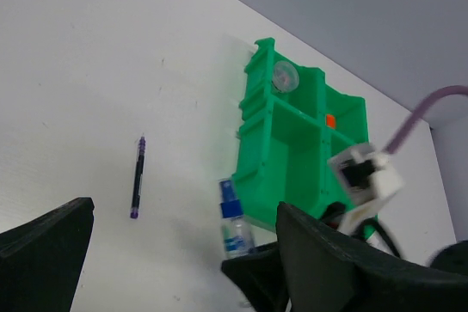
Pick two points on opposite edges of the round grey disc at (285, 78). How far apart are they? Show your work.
Real span ≈ 5.6 cm
Opposite edges: (285, 61), (285, 92)
Span in pixels = 92 - 61 = 31 px
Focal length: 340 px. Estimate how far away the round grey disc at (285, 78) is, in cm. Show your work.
Distance from the camera = focal length * real span / span in pixels = 340 * 5.6 / 31 = 61.4 cm
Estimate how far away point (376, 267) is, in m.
0.074
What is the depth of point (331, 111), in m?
0.708
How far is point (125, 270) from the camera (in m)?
0.397
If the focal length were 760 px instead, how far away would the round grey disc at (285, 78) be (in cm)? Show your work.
Distance from the camera = focal length * real span / span in pixels = 760 * 5.6 / 31 = 137.3 cm
